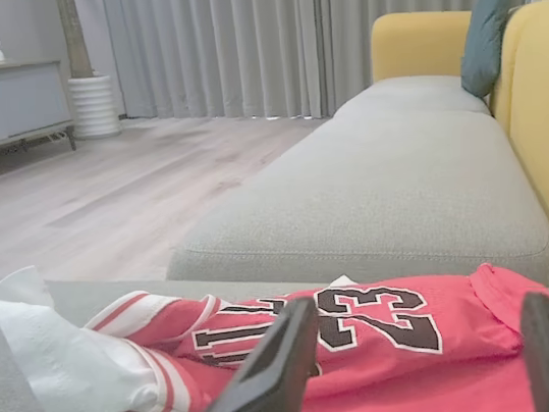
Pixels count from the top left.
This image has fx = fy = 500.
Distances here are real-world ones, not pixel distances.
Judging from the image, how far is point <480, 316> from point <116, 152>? 3.0 m
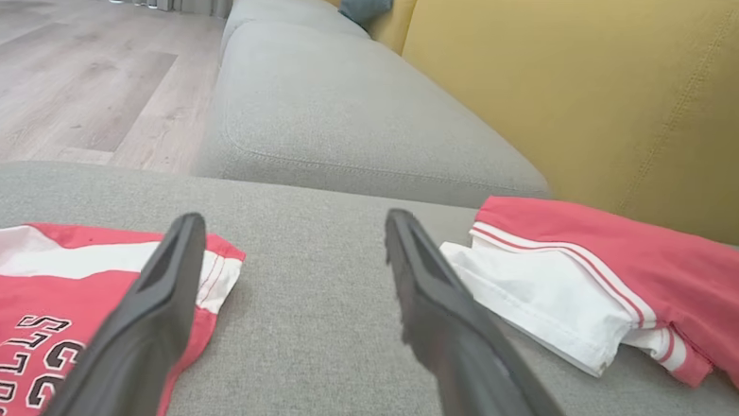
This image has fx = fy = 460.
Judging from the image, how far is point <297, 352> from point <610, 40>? 0.8 m
